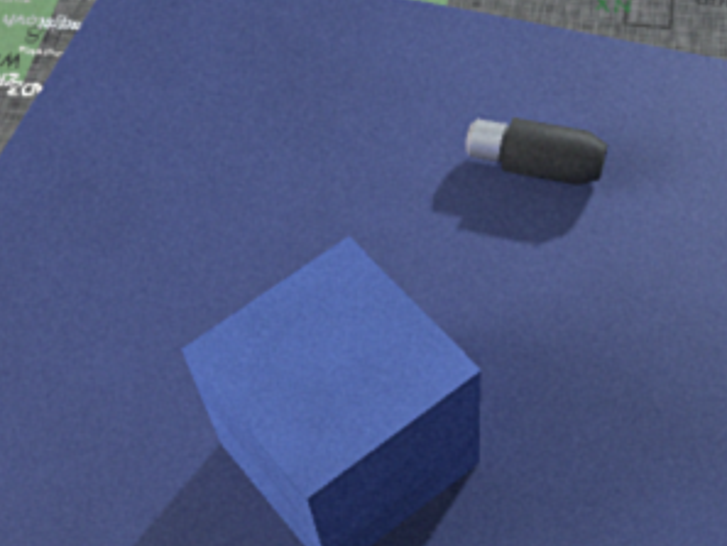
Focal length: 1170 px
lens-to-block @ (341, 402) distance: 303 mm
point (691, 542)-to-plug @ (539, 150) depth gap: 66 mm
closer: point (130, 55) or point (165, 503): point (165, 503)
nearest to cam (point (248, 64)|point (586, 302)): point (586, 302)
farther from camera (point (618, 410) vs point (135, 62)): point (135, 62)
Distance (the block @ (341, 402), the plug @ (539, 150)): 137 mm
